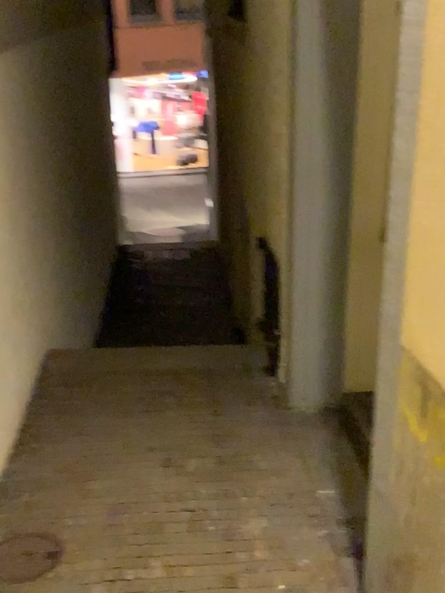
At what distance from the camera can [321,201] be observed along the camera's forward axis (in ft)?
12.3

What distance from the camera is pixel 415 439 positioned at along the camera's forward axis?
2.10 m

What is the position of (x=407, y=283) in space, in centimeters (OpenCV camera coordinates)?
(51, -3, 219)

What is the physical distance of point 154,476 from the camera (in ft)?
11.6

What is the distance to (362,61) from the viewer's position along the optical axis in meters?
3.50

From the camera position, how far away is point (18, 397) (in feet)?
12.7

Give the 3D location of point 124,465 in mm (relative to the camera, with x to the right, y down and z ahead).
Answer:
(-444, 766, 3626)

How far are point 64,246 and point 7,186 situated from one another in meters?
1.19

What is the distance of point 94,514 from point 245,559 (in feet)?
2.25

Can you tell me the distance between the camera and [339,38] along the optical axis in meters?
3.54

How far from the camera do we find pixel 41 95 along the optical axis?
4599 mm

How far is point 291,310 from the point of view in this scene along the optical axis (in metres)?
4.08

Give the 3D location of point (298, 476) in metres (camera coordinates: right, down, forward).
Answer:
(0.33, 0.79, 3.50)

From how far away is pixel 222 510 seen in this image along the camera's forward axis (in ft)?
10.7

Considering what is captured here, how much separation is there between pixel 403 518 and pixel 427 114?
43.2 inches
